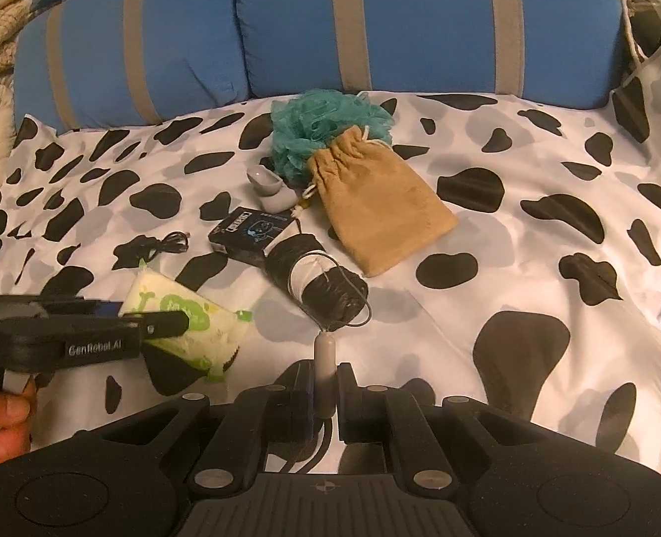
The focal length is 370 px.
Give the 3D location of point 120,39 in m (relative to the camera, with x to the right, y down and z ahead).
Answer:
(-0.373, -0.418, 0.497)

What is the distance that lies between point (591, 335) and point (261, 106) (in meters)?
0.515

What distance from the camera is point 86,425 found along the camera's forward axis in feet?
0.813

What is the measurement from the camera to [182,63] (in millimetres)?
520

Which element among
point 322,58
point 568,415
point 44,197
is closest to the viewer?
point 568,415

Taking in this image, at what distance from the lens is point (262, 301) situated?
0.304m

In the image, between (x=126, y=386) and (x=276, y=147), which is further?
(x=276, y=147)

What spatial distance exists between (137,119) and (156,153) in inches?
8.52

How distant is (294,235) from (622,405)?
11.35 inches

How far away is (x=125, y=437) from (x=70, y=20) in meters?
0.810

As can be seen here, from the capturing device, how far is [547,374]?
21.4 centimetres

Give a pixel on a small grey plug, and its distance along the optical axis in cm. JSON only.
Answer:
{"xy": [324, 366], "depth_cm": 12.1}

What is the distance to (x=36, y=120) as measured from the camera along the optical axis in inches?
22.64

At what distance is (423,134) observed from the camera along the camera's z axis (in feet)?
1.390

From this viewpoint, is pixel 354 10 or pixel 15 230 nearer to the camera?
pixel 354 10

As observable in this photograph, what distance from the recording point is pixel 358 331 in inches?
10.48

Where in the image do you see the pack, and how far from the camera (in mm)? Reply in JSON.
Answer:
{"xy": [210, 328], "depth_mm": 251}

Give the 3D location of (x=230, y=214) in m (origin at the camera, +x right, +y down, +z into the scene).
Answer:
(-0.099, -0.054, 0.359)

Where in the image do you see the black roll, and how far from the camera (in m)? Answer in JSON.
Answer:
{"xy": [325, 281], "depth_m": 0.268}

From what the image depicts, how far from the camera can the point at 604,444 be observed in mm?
176
